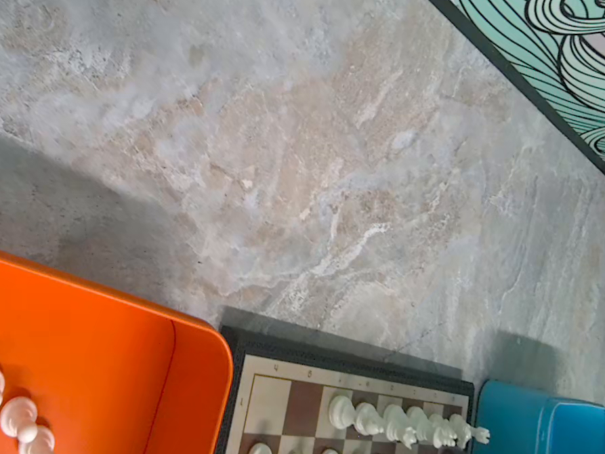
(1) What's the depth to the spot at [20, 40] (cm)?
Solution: 19.1 cm.
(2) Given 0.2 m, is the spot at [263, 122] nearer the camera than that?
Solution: Nope.
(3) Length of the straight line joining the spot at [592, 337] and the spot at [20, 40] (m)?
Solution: 0.777 m.
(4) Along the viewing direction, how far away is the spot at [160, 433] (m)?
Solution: 0.234 m.
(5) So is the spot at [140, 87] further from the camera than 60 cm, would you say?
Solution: Nope.
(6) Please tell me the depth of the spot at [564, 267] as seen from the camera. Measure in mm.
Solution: 654 mm.
